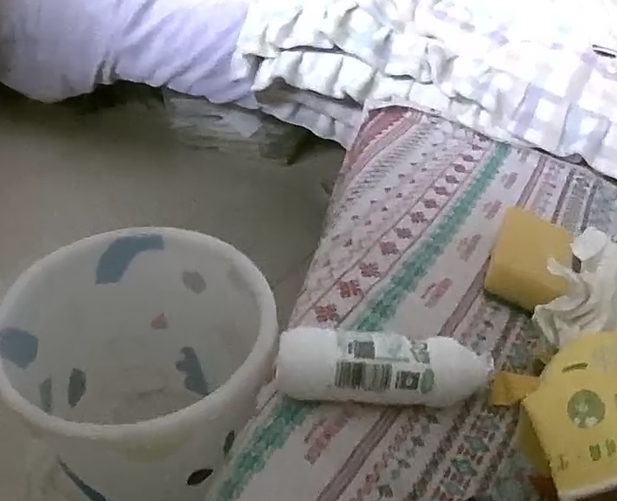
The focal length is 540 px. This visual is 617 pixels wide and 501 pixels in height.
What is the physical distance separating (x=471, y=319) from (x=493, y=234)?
112 mm

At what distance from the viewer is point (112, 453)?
25.6cm

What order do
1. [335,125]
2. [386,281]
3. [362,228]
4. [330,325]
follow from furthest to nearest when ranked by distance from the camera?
[335,125], [362,228], [386,281], [330,325]

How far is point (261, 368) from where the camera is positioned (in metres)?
0.293

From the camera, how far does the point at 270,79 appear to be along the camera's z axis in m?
0.623

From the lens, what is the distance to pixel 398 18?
578 millimetres

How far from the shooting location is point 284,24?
0.607 m

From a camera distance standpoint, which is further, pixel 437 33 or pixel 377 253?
pixel 437 33

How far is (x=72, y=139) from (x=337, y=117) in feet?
2.384

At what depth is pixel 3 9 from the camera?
97.3 centimetres

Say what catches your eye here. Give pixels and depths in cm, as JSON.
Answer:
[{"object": "wastebasket", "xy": [132, 361], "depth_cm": 44.2}]

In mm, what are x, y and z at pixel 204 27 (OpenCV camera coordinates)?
(-144, -344, 760)

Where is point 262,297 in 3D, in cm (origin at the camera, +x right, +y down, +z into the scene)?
(-2.9, 2.9, 33.8)

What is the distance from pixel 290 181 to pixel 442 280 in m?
0.720

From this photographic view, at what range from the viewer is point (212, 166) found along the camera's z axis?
107.6cm

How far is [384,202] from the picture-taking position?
17.22 inches

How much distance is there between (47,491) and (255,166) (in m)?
0.808

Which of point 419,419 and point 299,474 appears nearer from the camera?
point 299,474
